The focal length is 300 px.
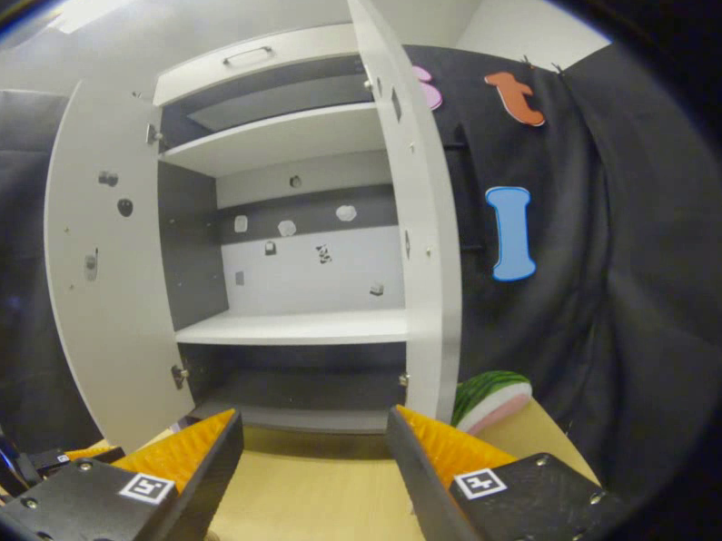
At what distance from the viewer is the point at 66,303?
9.70 inches

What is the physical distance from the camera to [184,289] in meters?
0.560

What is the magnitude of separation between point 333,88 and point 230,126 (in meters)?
0.344

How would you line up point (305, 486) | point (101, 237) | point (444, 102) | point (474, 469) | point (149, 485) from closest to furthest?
point (149, 485) → point (474, 469) → point (101, 237) → point (305, 486) → point (444, 102)

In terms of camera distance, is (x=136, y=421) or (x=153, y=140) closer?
(x=136, y=421)

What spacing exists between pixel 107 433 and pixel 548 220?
48.38 inches

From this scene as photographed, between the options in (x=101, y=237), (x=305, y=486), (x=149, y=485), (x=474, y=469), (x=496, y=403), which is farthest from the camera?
(x=496, y=403)

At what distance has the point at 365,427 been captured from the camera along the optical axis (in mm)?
575

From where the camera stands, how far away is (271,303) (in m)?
0.742

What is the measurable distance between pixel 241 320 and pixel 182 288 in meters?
0.171

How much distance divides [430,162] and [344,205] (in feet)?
1.713

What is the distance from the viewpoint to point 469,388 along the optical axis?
0.625 meters

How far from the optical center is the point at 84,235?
287 mm

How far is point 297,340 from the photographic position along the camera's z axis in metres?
0.518

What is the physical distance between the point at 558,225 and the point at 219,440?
3.367ft

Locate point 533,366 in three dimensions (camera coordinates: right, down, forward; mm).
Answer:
(631, 360, 858)

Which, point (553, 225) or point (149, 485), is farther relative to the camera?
point (553, 225)

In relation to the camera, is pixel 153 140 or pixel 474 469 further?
pixel 153 140

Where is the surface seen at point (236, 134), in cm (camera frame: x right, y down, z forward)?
(-22.6, -30.7, 47.3)

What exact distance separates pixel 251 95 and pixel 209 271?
20.63 inches

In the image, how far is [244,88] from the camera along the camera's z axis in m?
0.509

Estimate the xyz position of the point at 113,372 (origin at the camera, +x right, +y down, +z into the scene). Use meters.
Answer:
(-0.393, 0.183, 0.315)

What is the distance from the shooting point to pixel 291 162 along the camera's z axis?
0.692m
